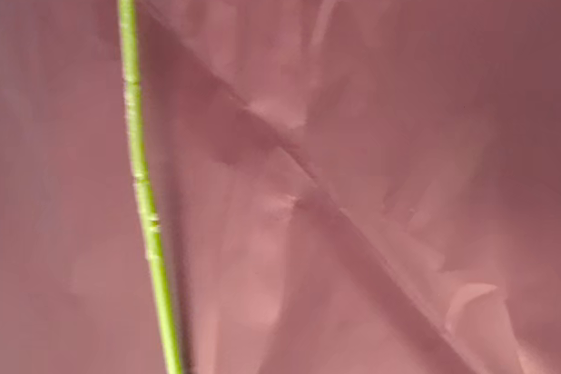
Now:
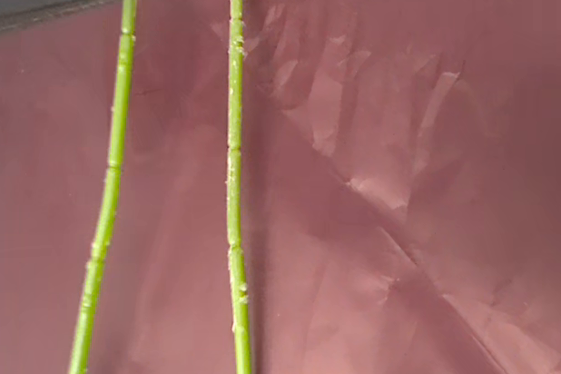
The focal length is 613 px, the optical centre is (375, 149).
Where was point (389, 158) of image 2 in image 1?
[285, 78]
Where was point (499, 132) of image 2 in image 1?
[385, 42]
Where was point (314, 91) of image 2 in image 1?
[210, 16]
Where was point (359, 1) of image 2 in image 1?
out of view
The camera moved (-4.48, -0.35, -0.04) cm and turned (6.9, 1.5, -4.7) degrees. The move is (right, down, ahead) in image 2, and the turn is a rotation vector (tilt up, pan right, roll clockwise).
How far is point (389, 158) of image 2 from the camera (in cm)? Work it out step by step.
Same point in image 1: (285, 78)
Lens distortion: small
Corrected for the turn = (285, 78) rotated by (-6.9, -1.5, 4.7) degrees = (272, 144)
Shift in x = 272 - 389 = -117 px
Pixels from centre = 272 - 375 = -103 px
Depth = (focal length * move right - pixels from centre * move ahead) / shift = (613 * (-4.48) - (-103) * (-0.04)) / (-117) = (-2746.24 - 4.12) / (-117) = -2750.36 / (-117) = 23.5 cm
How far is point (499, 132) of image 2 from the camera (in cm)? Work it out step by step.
Same point in image 1: (385, 42)
Lens distortion: small, but non-square pixels can throw off triangulation
Depth by eye: about 21.9 cm
